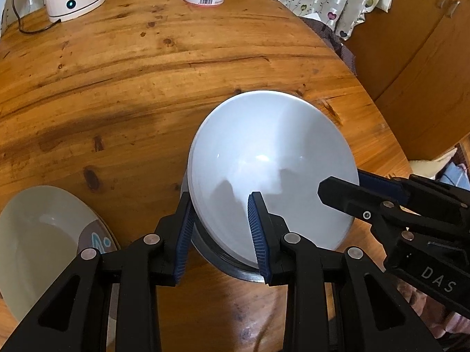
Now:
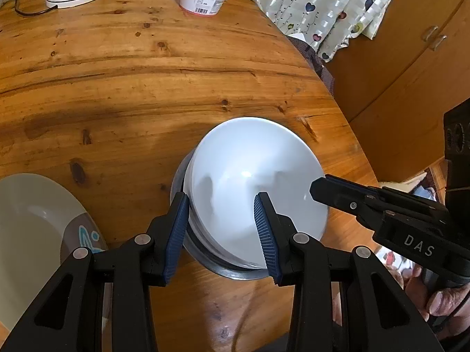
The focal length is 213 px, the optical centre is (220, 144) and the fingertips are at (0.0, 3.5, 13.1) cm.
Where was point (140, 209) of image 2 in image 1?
[153, 211]
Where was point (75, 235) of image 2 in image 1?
[89, 242]
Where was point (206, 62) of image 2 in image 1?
[215, 52]
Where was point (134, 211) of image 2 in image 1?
[147, 213]
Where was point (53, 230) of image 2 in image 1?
[68, 239]
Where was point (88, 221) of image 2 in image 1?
[100, 227]
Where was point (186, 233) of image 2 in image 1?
[197, 232]
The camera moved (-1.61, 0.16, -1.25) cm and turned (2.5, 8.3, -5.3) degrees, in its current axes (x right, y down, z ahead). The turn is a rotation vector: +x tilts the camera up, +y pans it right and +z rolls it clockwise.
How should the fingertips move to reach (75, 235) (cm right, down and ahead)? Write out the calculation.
In image 1: (89, 242)
Lens distortion: noticeable, but triangulation still works here
With the camera's turn undone = (89, 242) rotated by (-2.5, -8.3, 5.3) degrees = (28, 250)
Parallax in x = 28 - 75 = -47 px
Pixels from centre = 28 - 220 = -192 px
Depth = (focal length * move right - pixels from centre * move ahead) / parallax = (213 * (-1.61) - (-192) * (-1.25)) / (-47) = (-342.93 - 240) / (-47) = -582.93 / (-47) = 12.4 cm
Right of the camera ~ -11.0 cm
Down from the camera ~ 7.0 cm
From the fingertips = (right, down, depth) - fingertips = (-11.0, 7.0, 12.4) - (0.0, 3.5, 13.1) = (-11.0, 3.5, -0.7) cm
Would closing now pinch that exact spot? no
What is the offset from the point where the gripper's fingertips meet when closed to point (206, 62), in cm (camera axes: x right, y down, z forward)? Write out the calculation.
In image 1: (215, 52)
Lens distortion: too large to triangulate
Depth by eye ~ 30.5 cm
Right of the camera ~ -2.1 cm
Down from the camera ~ -12.4 cm
From the fingertips = (right, down, depth) - fingertips = (-2.1, -12.4, 30.5) - (0.0, 3.5, 13.1) = (-2.1, -15.9, 17.4) cm
Would closing now pinch that exact spot? no
